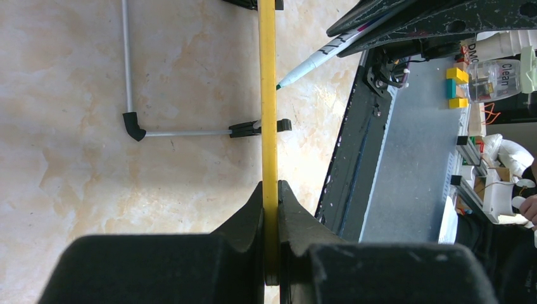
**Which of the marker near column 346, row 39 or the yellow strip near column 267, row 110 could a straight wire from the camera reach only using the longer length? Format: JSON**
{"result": "the marker"}

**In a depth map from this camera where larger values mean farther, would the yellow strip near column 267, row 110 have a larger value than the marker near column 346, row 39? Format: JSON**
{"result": "no"}

